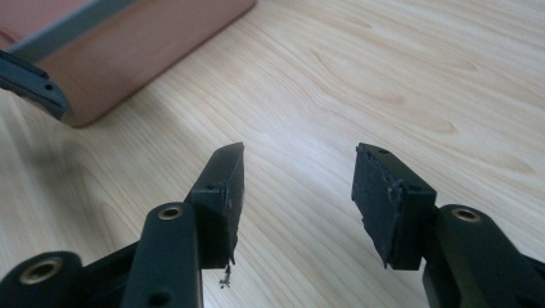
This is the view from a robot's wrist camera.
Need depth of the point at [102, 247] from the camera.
20.2 cm
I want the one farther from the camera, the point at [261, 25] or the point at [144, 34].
The point at [261, 25]
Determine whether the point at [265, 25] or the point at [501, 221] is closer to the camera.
The point at [501, 221]
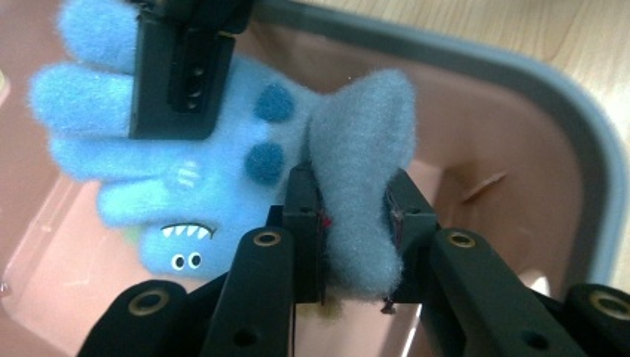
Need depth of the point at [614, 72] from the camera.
17.5 cm
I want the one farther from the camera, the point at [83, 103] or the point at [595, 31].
The point at [595, 31]
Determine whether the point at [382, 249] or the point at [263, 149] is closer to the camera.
The point at [382, 249]
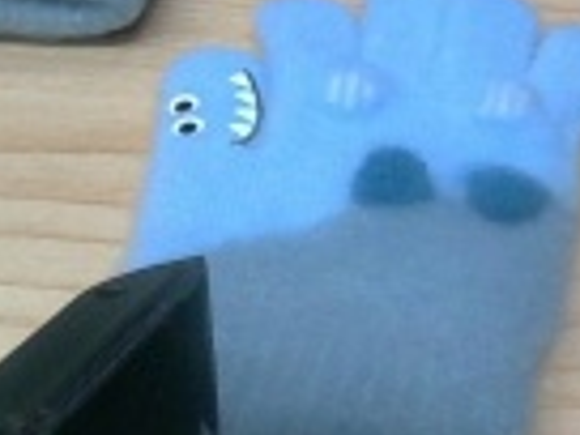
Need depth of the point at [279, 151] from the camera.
16.6 cm
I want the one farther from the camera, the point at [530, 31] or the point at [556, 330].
The point at [530, 31]
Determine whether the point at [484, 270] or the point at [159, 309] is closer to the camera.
The point at [159, 309]
